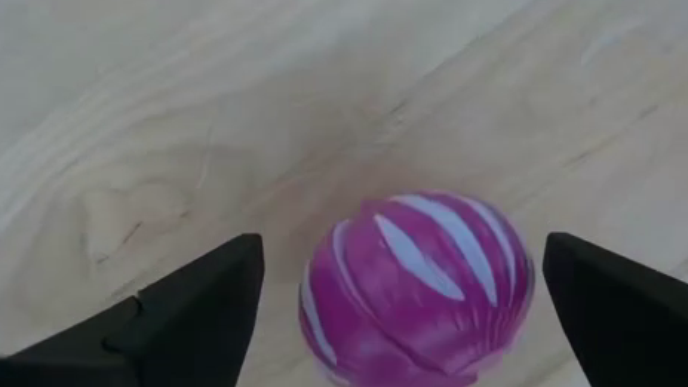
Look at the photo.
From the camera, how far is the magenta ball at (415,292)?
90 millimetres
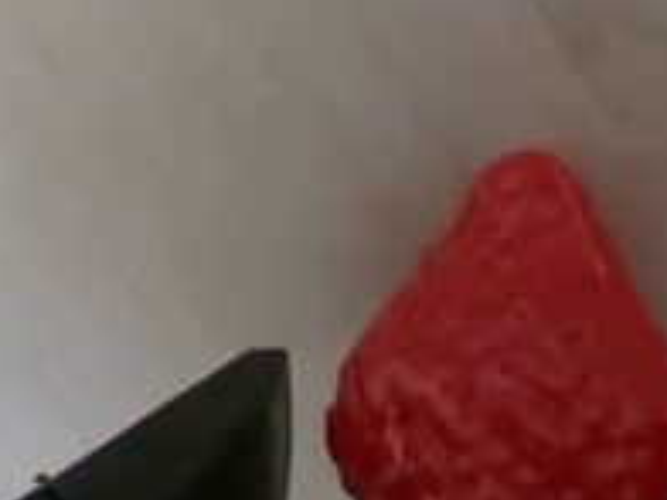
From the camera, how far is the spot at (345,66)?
108 millimetres
